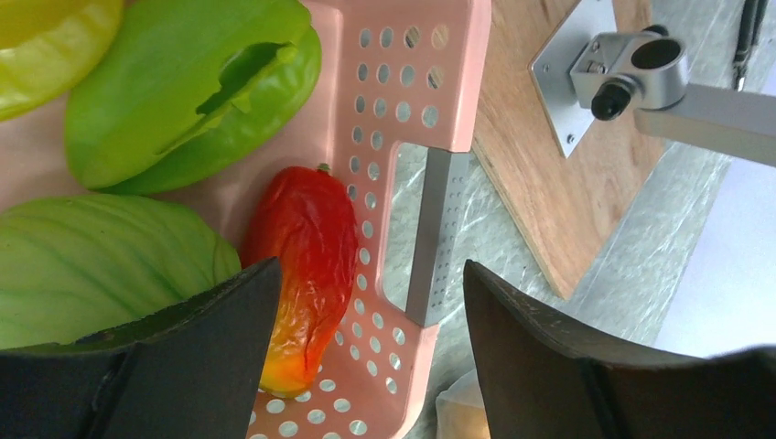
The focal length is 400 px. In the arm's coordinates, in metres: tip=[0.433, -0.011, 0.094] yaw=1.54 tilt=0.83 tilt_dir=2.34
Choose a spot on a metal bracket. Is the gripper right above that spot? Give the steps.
Metal bracket: pixel (588, 22)
Spot straight below the gripper: (323, 239)
Error right in the picture ~ 0.237 m
Error up in the picture ~ 0.114 m
Picture right, in the arm's axes = (cos(yaw), sin(yaw)) = (cos(1.54), sin(1.54)) = (0.031, 1.000)
Picture up, in the arm's axes = (-sin(yaw), cos(yaw)) = (-1.000, 0.031)
Move = error right * picture right + error up * picture up = 0.237 * (0.031, 1.000) + 0.114 * (-1.000, 0.031) = (-0.107, 0.241) m
New position = tip + move = (0.433, -0.011) + (-0.107, 0.241) = (0.326, 0.230) m
Length of the move = sqrt((-0.107)**2 + 0.241**2) = 0.264 m
Lined up (within 0.02 m)? 0.264 >= 0.02, so no
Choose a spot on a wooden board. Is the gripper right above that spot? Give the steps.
Wooden board: pixel (566, 196)
Spot straight below the gripper: (323, 239)
Error right in the picture ~ 0.266 m
Error up in the picture ~ -0.026 m (measured in the arm's xy plane; from this camera angle, the point appears above the landing spot)
Picture right, in the arm's axes = (cos(yaw), sin(yaw)) = (cos(1.54), sin(1.54)) = (0.031, 1.000)
Picture up, in the arm's axes = (-sin(yaw), cos(yaw)) = (-1.000, 0.031)
Move = error right * picture right + error up * picture up = 0.266 * (0.031, 1.000) + (-0.026) * (-1.000, 0.031) = (0.034, 0.265) m
New position = tip + move = (0.433, -0.011) + (0.034, 0.265) = (0.467, 0.254) m
Length of the move = sqrt(0.034**2 + 0.265**2) = 0.267 m
Lined up (within 0.02 m)? 0.267 >= 0.02, so no
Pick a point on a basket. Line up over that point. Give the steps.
Basket: pixel (397, 91)
Spot straight below the gripper: (323, 239)
Error right in the picture ~ 0.033 m
Error up in the picture ~ 0.064 m
Picture right, in the arm's axes = (cos(yaw), sin(yaw)) = (cos(1.54), sin(1.54)) = (0.031, 1.000)
Picture up, in the arm's axes = (-sin(yaw), cos(yaw)) = (-1.000, 0.031)
Move = error right * picture right + error up * picture up = 0.033 * (0.031, 1.000) + 0.064 * (-1.000, 0.031) = (-0.063, 0.035) m
New position = tip + move = (0.433, -0.011) + (-0.063, 0.035) = (0.370, 0.024) m
Length of the move = sqrt((-0.063)**2 + 0.035**2) = 0.072 m
Already lined up (within 0.02 m)? 0.072 >= 0.02, so no
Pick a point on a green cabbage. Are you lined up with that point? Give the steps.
Green cabbage: pixel (109, 256)
Spot straight below the gripper: (323, 239)
Error right in the picture ~ -0.079 m
Error up in the picture ~ 0.019 m (measured in the arm's xy plane; from this camera angle, the point appears below the landing spot)
Picture right, in the arm's axes = (cos(yaw), sin(yaw)) = (cos(1.54), sin(1.54)) = (0.031, 1.000)
Picture up, in the arm's axes = (-sin(yaw), cos(yaw)) = (-1.000, 0.031)
Move = error right * picture right + error up * picture up = -0.079 * (0.031, 1.000) + 0.019 * (-1.000, 0.031) = (-0.021, -0.078) m
New position = tip + move = (0.433, -0.011) + (-0.021, -0.078) = (0.412, -0.089) m
Length of the move = sqrt((-0.021)**2 + (-0.078)**2) = 0.081 m
Lined up (within 0.02 m)? 0.081 >= 0.02, so no
